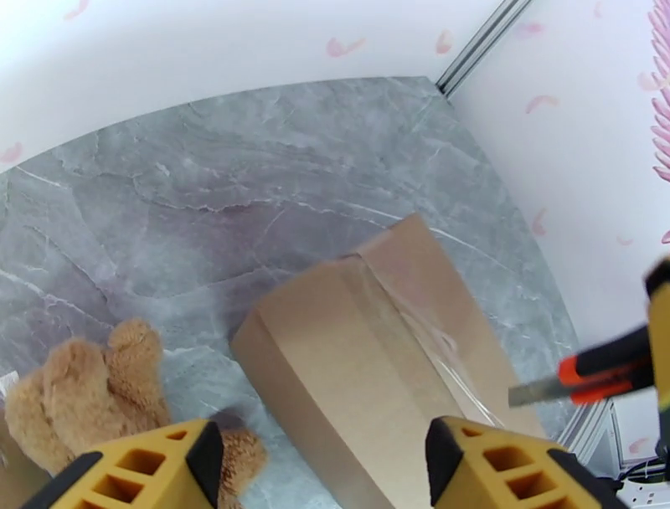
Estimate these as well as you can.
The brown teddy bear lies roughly 14.9 cm from the fingertips.
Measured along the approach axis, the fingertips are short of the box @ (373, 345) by 8.9 cm.
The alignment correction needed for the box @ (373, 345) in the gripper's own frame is 2.3 cm right and 4.3 cm down.
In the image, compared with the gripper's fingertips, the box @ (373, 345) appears higher.
